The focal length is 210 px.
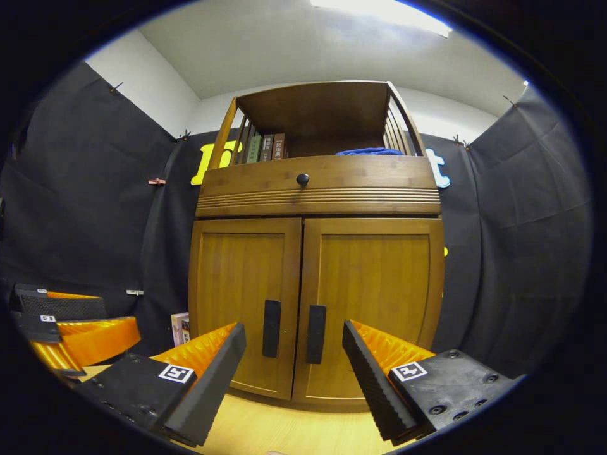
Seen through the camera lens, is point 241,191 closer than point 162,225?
Yes

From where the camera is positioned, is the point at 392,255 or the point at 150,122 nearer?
the point at 392,255

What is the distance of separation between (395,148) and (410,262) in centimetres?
50.8

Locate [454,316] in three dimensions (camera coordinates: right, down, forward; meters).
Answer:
(0.815, 0.525, 0.753)

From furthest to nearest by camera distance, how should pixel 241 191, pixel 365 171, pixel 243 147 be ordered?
pixel 243 147 → pixel 241 191 → pixel 365 171

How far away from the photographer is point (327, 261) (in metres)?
0.366

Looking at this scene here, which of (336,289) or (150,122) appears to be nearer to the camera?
(336,289)

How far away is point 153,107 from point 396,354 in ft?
6.975

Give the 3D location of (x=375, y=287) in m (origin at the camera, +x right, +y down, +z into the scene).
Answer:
(0.131, 0.121, 0.336)

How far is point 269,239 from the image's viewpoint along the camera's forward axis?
1.309 ft

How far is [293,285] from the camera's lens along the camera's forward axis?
370 millimetres

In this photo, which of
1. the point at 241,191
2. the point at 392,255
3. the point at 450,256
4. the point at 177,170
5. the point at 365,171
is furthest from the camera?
the point at 177,170

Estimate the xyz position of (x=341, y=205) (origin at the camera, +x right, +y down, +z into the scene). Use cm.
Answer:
(7.3, -4.9, 38.3)

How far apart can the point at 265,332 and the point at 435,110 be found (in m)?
2.262

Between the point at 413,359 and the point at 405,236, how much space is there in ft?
0.998

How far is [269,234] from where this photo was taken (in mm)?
400

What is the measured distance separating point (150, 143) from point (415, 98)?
2249 mm

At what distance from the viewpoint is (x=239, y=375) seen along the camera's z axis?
0.348 metres

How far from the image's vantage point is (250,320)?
0.369m

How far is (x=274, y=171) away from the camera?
43.5cm

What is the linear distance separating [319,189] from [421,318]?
35.5 cm

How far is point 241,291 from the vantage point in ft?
1.267

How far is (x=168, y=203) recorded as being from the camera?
0.923m
